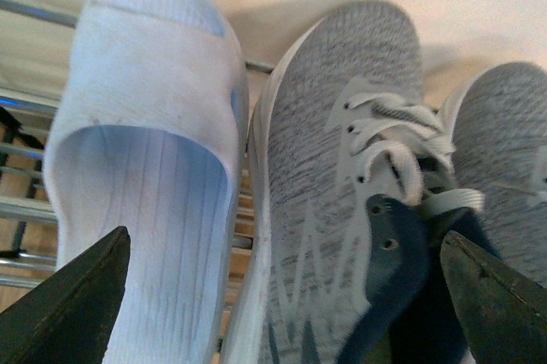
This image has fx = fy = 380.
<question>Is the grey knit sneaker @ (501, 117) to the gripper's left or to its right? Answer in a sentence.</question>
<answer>To center on the grey knit sneaker @ (501, 117), the arm must translate right.</answer>
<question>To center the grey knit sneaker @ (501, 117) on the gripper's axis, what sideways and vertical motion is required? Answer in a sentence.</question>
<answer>Aligning the claw with the grey knit sneaker @ (501, 117) in gripper coordinates takes 15.0 cm to the right and 2.8 cm down.</answer>
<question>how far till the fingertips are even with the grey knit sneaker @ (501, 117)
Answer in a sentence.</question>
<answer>Along where the gripper points, the separation between its tips and the grey knit sneaker @ (501, 117) is 14.4 cm.</answer>
